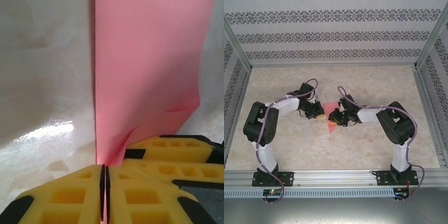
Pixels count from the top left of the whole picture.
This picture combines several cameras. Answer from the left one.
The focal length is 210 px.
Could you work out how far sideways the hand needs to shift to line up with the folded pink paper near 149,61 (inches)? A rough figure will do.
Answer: Right: 1in.
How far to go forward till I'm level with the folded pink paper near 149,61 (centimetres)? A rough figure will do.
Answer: 6cm.
